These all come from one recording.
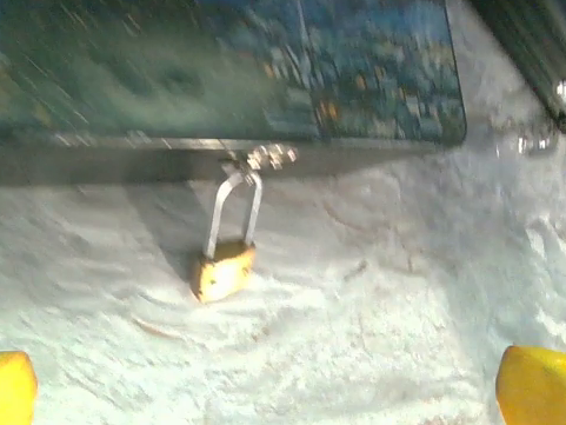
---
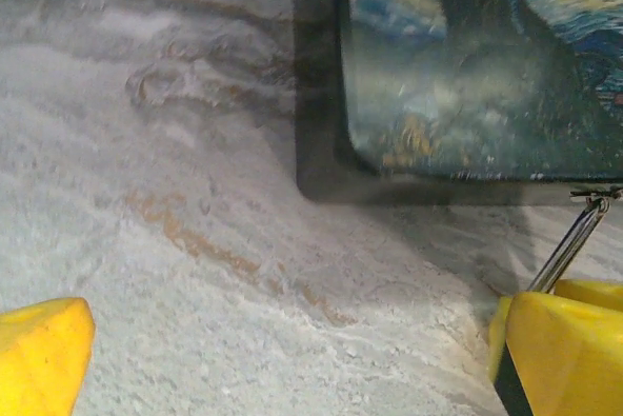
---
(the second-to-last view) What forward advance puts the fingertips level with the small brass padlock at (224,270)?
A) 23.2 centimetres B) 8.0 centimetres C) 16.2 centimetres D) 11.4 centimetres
D) 11.4 centimetres
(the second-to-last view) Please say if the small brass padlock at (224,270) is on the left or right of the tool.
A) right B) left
B) left
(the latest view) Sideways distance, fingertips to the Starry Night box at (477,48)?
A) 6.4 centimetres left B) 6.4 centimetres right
B) 6.4 centimetres right
